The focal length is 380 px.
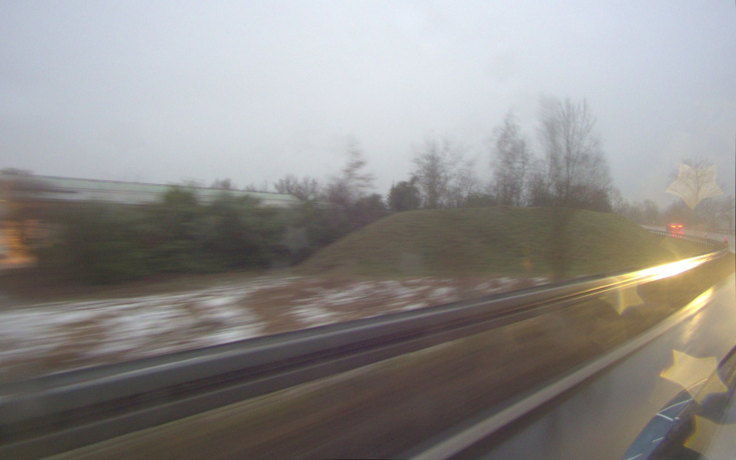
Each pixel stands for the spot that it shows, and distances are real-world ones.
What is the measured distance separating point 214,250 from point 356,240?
8.44 meters

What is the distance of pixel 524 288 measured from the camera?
1306 cm

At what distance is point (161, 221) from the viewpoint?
21.5m

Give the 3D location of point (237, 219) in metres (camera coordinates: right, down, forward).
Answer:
(-7.03, -0.30, 21.31)

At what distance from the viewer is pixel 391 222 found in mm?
25054

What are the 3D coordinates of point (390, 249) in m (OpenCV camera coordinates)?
(1.65, 1.37, 22.69)

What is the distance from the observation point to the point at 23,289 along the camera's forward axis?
15747 mm

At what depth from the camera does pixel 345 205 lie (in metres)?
31.3

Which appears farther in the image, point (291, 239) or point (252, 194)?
point (252, 194)

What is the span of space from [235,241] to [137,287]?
6.33m

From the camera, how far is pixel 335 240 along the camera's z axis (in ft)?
94.1

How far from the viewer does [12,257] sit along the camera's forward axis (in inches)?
966

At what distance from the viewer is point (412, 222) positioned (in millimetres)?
24746

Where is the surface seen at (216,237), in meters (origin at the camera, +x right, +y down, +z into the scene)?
(-8.29, 0.67, 21.45)

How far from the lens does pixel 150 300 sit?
14034mm

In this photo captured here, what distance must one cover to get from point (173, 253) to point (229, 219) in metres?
3.66

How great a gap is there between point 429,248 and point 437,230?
6.40ft

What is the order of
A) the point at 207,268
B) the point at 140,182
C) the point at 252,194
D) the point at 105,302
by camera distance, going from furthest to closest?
1. the point at 140,182
2. the point at 252,194
3. the point at 207,268
4. the point at 105,302

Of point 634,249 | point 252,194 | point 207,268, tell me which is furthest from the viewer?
point 252,194

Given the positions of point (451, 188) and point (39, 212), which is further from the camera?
point (451, 188)

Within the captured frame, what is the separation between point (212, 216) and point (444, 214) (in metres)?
14.5

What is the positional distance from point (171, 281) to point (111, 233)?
11.0 feet
